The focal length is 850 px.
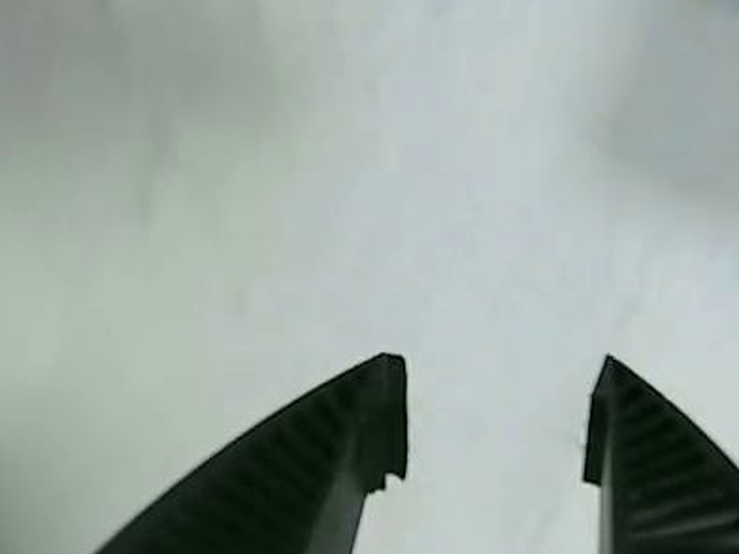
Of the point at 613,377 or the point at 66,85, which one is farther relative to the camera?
the point at 66,85

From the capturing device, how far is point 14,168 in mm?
205

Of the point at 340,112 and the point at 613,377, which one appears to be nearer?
the point at 613,377

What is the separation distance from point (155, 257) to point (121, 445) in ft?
0.151

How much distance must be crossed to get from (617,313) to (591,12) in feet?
0.271

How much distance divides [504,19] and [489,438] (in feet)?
0.365

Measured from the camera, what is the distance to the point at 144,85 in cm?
20.9

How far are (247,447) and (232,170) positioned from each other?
4.47 inches

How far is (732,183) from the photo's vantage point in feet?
0.776

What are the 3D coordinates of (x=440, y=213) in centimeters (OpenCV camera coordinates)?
(1.9, -1.7, 22.3)

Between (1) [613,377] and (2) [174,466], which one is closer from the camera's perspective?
(1) [613,377]

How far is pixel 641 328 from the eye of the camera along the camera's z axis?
0.234 meters

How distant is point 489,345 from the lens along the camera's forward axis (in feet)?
0.745

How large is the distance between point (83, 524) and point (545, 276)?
0.429ft

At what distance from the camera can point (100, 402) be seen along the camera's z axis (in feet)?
0.692

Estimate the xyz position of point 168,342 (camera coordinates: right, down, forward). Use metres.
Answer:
(-0.049, 0.016, 0.213)

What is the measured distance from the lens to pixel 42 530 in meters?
0.210

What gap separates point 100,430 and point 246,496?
0.392ft

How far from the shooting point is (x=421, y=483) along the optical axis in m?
0.226

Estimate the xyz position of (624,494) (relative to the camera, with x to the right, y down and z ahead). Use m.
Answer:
(0.030, 0.025, 0.099)

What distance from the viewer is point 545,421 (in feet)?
0.757
